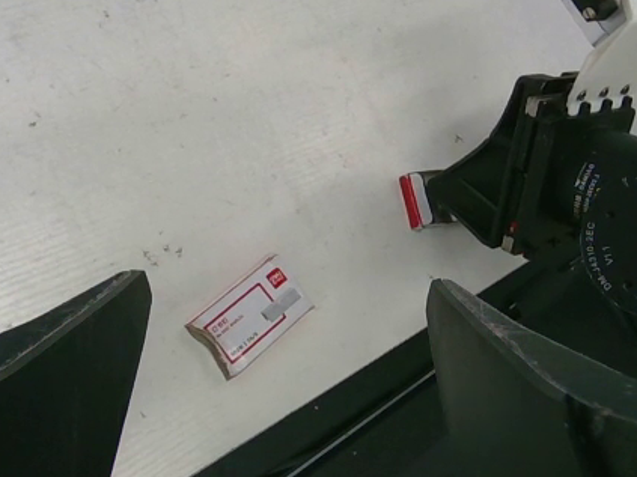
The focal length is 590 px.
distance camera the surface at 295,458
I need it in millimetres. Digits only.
349
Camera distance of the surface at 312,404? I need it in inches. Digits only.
14.1
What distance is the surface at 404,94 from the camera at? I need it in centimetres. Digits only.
43.6
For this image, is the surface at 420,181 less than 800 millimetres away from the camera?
Yep.
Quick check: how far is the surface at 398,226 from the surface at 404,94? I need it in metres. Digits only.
0.102
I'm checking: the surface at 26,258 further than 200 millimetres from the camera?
Yep.
